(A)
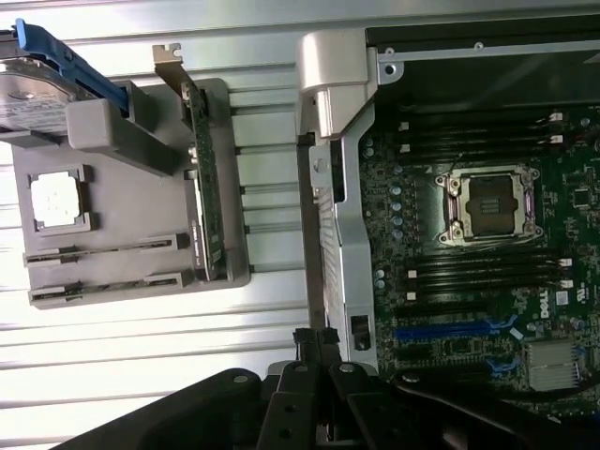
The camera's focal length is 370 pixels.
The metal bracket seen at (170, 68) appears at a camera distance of 10.0 in.
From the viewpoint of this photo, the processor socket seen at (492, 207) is 13.9 in away.
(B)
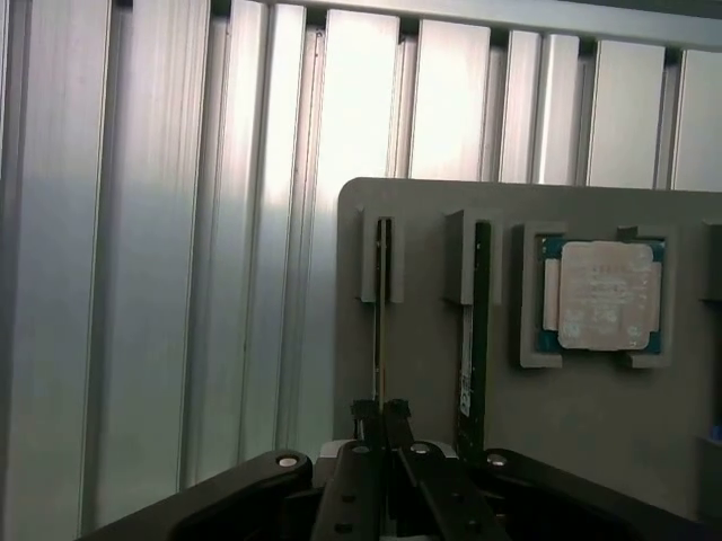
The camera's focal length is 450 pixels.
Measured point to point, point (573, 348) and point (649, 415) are 1.8 in apart.
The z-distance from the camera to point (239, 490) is 3.5 in.
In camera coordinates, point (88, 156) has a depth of 7.2 in.
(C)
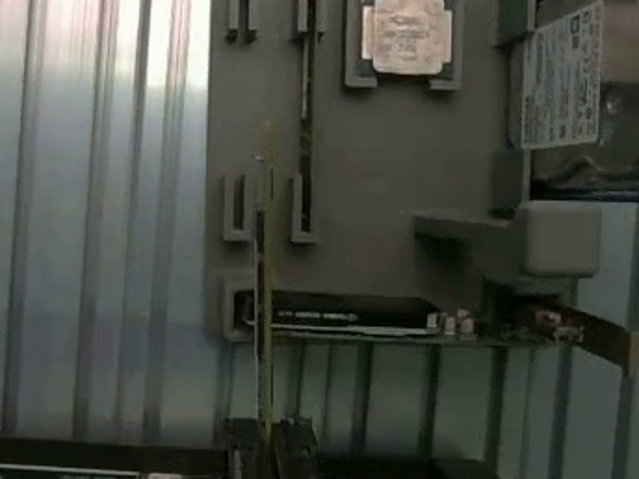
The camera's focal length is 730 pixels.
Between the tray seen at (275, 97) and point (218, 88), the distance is 1.3 in.
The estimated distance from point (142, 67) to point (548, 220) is 9.1 in.
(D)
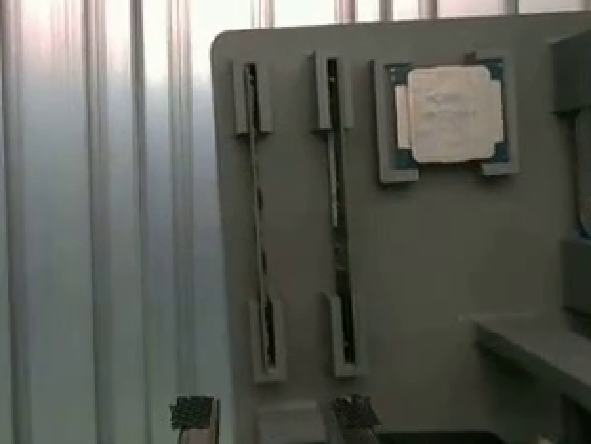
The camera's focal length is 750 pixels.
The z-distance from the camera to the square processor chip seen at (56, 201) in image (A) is 13.7 in.
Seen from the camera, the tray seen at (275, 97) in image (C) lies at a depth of 15.8 in.
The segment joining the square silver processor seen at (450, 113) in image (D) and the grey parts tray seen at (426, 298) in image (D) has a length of 3.4 in.
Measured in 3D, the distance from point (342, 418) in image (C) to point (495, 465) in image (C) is 3.8 in.
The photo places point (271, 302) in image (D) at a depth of 13.4 in.
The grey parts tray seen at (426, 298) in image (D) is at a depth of 14.2 in.
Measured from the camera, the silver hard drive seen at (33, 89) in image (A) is 9.7 in away.
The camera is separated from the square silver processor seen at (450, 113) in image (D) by 13.6 in.
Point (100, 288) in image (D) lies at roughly 13.8 in from the camera.
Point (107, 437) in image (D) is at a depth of 14.0 in.
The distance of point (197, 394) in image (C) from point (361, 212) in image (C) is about 5.4 in.
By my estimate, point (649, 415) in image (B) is 7.5 in from the camera.
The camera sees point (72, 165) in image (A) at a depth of 13.7 in.
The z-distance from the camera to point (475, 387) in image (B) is 6.6 in.
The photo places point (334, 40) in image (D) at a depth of 13.8 in.
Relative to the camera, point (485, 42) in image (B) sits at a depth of 7.6 in.
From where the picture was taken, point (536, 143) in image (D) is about 14.3 in away.
